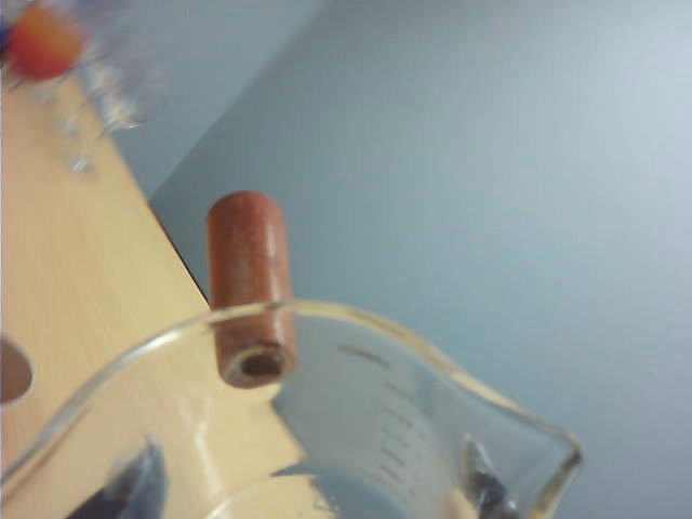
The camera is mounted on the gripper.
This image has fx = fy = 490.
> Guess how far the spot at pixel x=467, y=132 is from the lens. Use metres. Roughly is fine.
1.73
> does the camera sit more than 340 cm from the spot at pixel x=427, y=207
No.
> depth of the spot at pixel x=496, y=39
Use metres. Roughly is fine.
1.76
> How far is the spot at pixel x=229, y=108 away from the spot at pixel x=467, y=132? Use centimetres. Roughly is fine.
120
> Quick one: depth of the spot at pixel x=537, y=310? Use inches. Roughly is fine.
58
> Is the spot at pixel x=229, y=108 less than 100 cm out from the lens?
No.
